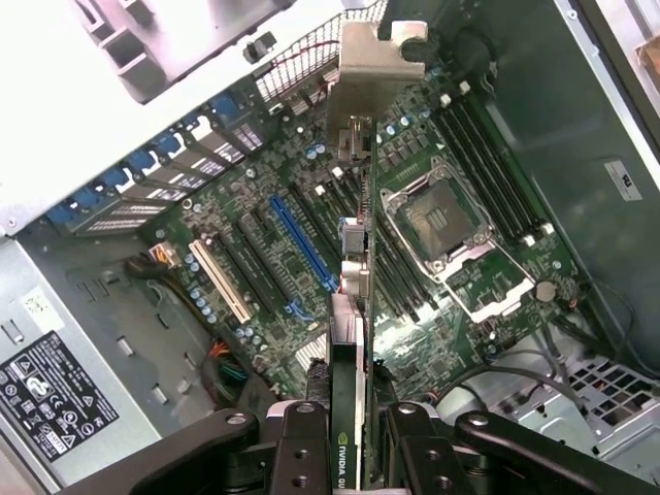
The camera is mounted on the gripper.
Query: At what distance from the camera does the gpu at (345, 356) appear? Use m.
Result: 0.132 m
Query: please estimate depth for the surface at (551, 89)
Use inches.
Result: 10.8 in
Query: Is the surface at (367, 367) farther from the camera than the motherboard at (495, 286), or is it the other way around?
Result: the motherboard at (495, 286)
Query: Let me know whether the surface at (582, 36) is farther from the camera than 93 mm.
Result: yes
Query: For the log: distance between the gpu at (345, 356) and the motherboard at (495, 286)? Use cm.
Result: 29.4 cm
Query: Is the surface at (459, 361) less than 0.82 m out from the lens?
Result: yes
